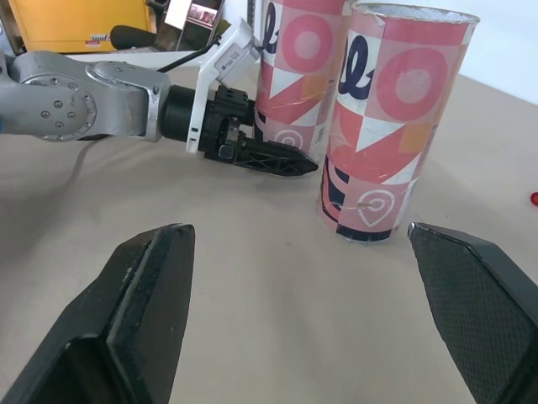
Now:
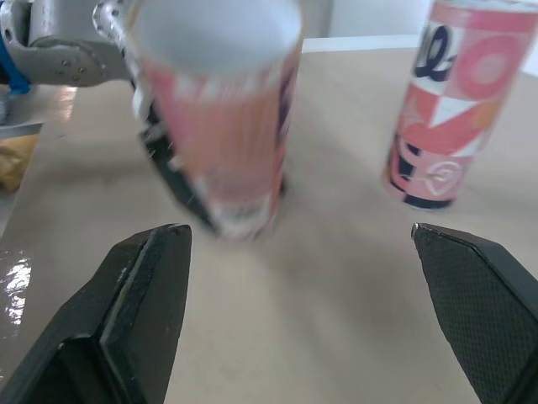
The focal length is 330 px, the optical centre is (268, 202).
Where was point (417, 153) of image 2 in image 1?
[346, 180]
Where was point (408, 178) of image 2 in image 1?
[340, 207]
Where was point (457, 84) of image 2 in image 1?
[379, 103]
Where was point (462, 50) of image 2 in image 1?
[380, 64]
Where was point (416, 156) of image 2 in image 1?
[345, 182]
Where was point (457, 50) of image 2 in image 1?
[375, 64]
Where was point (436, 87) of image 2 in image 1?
[358, 105]
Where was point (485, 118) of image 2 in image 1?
[416, 141]
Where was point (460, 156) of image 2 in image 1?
[391, 184]
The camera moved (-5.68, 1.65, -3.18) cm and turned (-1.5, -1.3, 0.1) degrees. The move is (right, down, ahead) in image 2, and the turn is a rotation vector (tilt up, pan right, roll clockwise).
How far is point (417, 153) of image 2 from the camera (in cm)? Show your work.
Same point in image 1: (346, 180)
Lens distortion: small
Corrected for the turn = (346, 180) rotated by (1.5, 1.3, -0.1) degrees = (354, 171)
Parallax in x = 354 − 417 = -63 px
Pixels from centre = 354 − 268 = 86 px
Depth = (focal length × move right − pixels from centre × move ahead) ÷ parallax = (330 × (-5.68) − 86 × (-3.18)) ÷ (-63) = (-1874.4 − (-273.48)) ÷ (-63) = -1600.92 ÷ (-63) = 25.4 cm
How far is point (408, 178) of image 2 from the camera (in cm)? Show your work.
Same point in image 1: (340, 207)
Lens distortion: small
Corrected for the turn = (340, 207) rotated by (1.5, 1.3, -0.1) degrees = (348, 198)
Parallax in x = 348 − 408 = -60 px
Pixels from centre = 348 − 268 = 80 px
Depth = (focal length × move right − pixels from centre × move ahead) ÷ parallax = (330 × (-5.68) − 80 × (-3.18)) ÷ (-60) = (-1874.4 − (-254.4)) ÷ (-60) = -1620 ÷ (-60) = 27.0 cm
